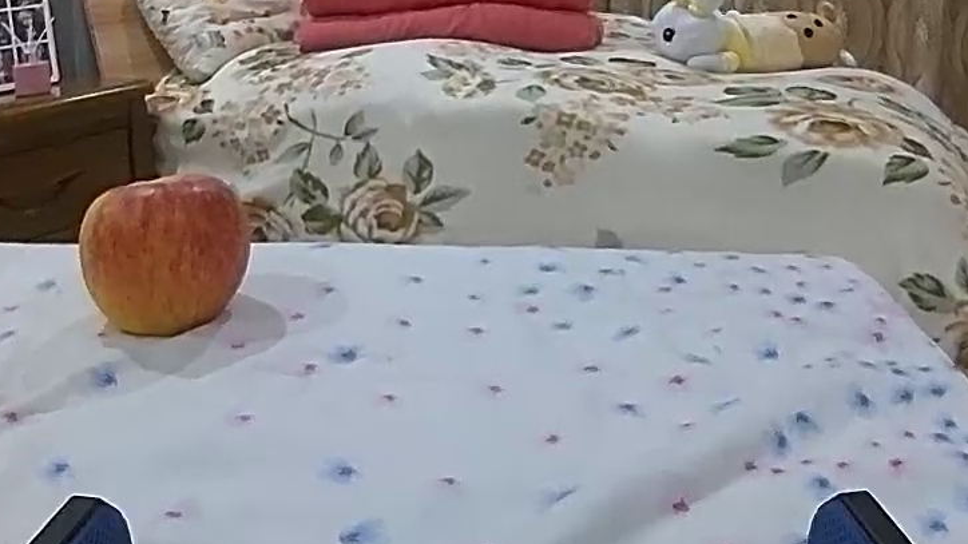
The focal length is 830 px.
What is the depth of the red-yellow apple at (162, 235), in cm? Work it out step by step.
True size ≈ 7.8 cm
Opposite edges: (153, 179), (180, 333)
Size in the image = √((180 − 153)² + (333 − 179)²) = 156 px
Depth = focal length × true size / size in the image = 830 × 7.8 / 156 = 41.5 cm
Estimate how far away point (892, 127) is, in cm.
96.6
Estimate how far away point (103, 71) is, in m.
1.492
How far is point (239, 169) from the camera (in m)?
1.376
